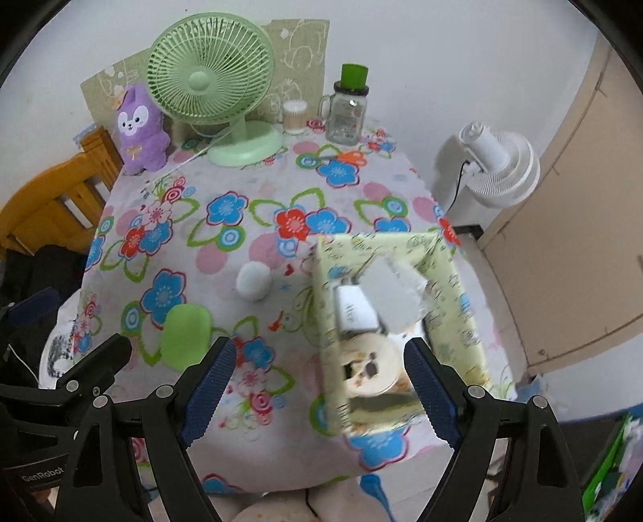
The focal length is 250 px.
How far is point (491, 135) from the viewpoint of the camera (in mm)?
492

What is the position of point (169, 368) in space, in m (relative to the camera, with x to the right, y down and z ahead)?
(-0.200, 0.124, 0.269)

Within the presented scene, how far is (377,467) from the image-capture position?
0.749 ft

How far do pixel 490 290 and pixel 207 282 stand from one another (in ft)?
4.656

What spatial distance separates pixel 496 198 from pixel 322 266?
0.652 m

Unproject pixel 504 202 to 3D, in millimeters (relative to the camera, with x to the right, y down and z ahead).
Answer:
(545, -213, 556)

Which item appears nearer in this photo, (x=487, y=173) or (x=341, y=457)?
(x=341, y=457)

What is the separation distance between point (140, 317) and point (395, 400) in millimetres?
371

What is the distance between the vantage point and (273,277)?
13.42 inches

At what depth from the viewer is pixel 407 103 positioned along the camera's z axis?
1.806ft

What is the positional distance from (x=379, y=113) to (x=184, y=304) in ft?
2.190

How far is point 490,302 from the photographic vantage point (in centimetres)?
114.4

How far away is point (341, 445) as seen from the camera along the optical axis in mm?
243

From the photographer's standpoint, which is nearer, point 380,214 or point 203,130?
point 380,214

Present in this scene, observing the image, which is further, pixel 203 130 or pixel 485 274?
pixel 485 274

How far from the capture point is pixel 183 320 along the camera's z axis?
0.970ft

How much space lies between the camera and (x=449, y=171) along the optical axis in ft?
2.705
